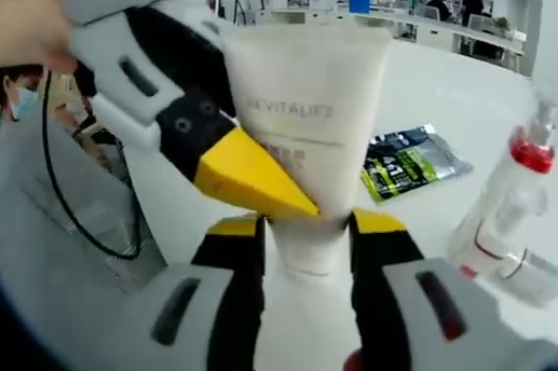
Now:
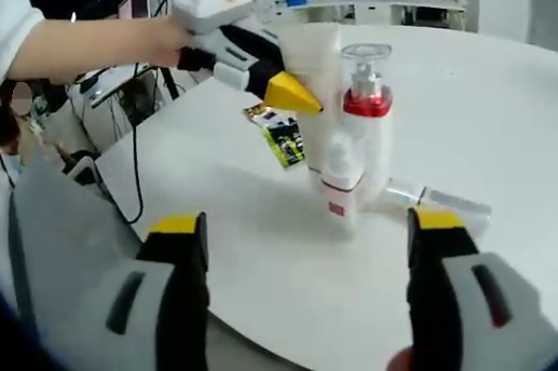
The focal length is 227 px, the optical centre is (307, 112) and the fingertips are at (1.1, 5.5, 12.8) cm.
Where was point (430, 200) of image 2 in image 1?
[531, 263]
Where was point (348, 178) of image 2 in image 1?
[509, 244]
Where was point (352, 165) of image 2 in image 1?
[519, 229]
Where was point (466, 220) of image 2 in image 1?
[550, 284]
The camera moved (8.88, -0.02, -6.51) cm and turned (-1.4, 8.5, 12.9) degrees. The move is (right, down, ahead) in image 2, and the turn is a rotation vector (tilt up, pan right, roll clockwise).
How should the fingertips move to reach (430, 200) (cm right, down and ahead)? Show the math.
In image 1: (531, 263)
Lens distortion: too large to triangulate
Depth ≈ 18.5 cm
Right of the camera ≈ 11.9 cm
Down from the camera ≈ 8.6 cm
Offset = (right, down, depth) − fingertips = (11.9, 8.6, 18.5) − (1.1, 5.5, 12.8) = (10.8, 3.1, 5.7) cm
Would closing now pinch that exact spot? no
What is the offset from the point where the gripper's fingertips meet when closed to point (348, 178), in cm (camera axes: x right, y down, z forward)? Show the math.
In image 1: (509, 244)
Lens distortion: too large to triangulate
Depth ≈ 15.5 cm
Right of the camera ≈ 2.9 cm
Down from the camera ≈ 4.7 cm
Offset = (right, down, depth) − fingertips = (2.9, 4.7, 15.5) − (1.1, 5.5, 12.8) = (1.8, -0.8, 2.7) cm
Would closing now pinch that exact spot? no
